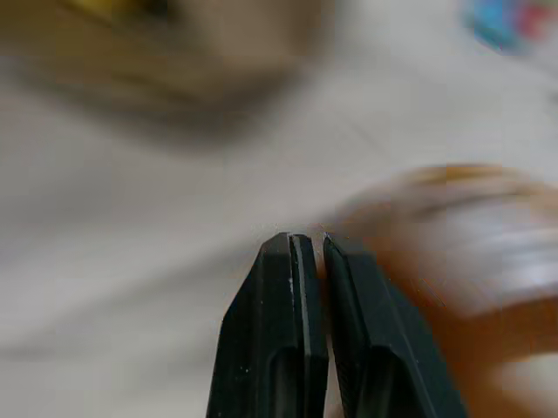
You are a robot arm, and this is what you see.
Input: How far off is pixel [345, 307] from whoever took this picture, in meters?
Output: 0.065 m
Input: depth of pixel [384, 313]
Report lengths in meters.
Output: 0.062 m
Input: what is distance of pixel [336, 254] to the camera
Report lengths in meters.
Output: 0.076 m
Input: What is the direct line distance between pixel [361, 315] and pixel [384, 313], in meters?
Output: 0.004 m
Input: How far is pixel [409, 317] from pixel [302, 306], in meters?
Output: 0.020 m
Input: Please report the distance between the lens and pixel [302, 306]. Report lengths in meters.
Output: 0.065 m
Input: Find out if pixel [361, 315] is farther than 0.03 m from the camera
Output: Yes
